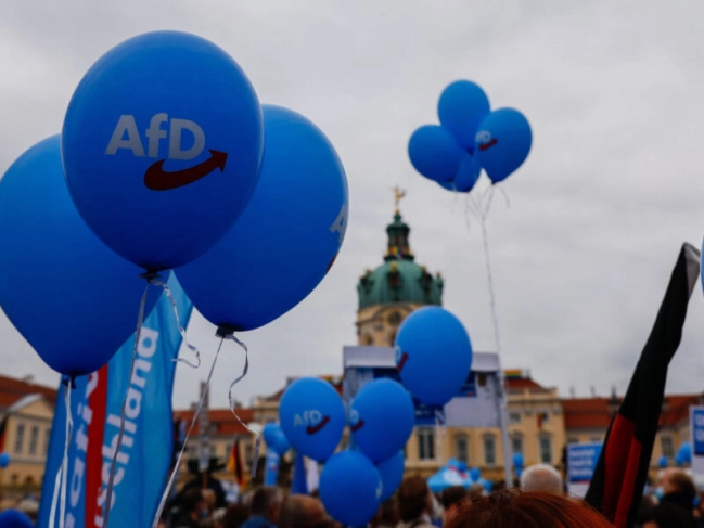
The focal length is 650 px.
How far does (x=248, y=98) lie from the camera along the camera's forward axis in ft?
7.52

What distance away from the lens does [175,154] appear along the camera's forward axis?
2.14 m

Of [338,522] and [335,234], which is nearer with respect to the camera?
[335,234]

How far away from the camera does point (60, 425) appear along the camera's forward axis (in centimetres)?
360

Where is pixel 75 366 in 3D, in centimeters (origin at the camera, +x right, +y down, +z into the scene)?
(-118, 44, 280)

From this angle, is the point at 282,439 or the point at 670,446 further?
the point at 670,446

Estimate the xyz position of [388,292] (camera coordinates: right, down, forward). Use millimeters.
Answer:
(3152, 2404, 55064)

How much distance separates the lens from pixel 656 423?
219 cm

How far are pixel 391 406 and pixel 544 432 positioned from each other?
53.8 metres

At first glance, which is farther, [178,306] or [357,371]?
[357,371]

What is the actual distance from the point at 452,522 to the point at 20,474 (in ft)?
169

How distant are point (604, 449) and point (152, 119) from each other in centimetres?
199

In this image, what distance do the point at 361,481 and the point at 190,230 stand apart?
3.56 metres

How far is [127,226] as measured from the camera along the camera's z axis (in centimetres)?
219

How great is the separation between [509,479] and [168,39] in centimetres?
801

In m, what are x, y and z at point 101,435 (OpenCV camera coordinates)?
(-1.42, 0.97, 3.69)

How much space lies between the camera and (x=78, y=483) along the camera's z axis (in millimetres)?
3577

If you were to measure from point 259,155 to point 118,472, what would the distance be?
226 centimetres

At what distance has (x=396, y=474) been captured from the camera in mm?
6971

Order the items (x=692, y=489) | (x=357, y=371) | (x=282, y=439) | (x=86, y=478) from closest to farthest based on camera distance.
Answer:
1. (x=86, y=478)
2. (x=692, y=489)
3. (x=282, y=439)
4. (x=357, y=371)

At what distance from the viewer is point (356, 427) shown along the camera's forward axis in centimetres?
610

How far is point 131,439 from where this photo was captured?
3704mm

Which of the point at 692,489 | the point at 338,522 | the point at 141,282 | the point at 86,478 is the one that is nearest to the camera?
the point at 141,282
